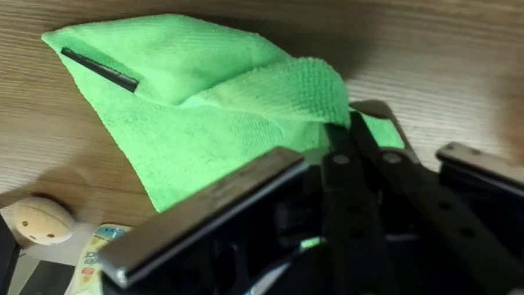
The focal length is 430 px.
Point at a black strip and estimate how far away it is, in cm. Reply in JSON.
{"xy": [101, 69], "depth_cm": 25.6}
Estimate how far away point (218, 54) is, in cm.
22.8
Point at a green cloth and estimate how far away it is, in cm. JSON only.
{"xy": [210, 74], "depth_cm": 23.3}
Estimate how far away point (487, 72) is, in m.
0.234
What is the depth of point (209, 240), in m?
0.094
